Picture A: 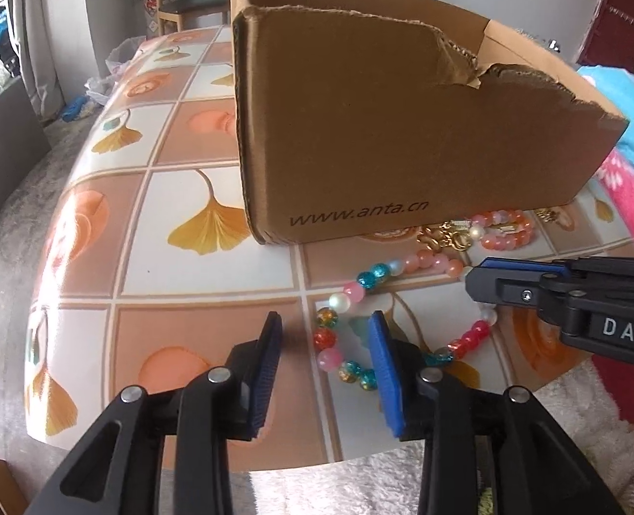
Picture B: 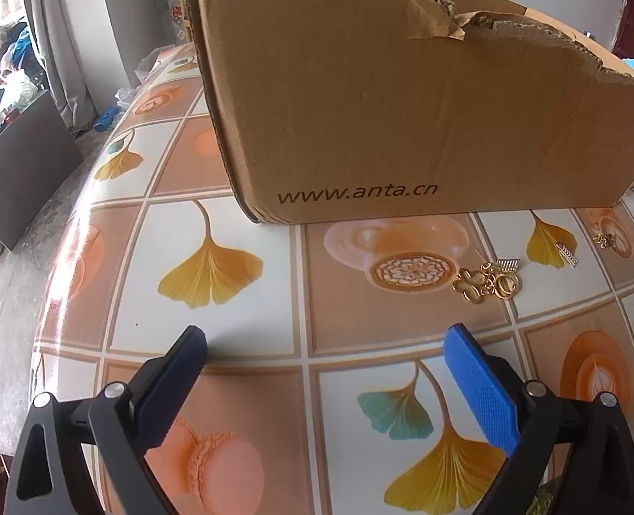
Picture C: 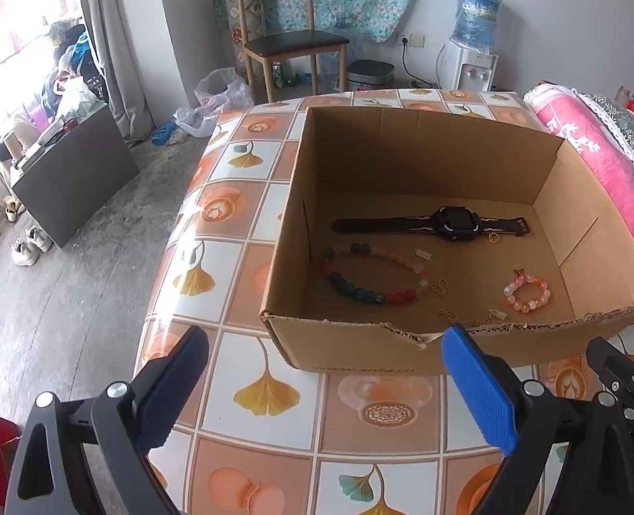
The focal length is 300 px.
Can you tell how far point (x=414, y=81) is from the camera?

63.5 inches

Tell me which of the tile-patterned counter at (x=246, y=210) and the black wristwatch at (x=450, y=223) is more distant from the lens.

The tile-patterned counter

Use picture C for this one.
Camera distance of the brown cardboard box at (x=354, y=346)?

6.2 inches

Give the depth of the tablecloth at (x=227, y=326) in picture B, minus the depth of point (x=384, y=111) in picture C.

-5.6 inches

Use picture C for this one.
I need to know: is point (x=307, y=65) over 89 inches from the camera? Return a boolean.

False

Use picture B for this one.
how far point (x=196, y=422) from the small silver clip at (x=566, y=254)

8.4 inches

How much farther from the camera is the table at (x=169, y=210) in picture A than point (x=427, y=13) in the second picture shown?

3.7 inches

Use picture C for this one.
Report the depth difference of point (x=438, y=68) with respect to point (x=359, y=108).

49.3 inches

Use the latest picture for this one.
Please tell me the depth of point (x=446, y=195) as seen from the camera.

13.1 inches

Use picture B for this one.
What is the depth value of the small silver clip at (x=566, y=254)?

5.3 inches

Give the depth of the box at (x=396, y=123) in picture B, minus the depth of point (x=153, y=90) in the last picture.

-45.2 inches

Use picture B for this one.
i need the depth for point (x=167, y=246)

5.7 inches

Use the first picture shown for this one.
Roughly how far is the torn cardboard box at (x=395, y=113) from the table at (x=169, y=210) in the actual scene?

5.2 inches

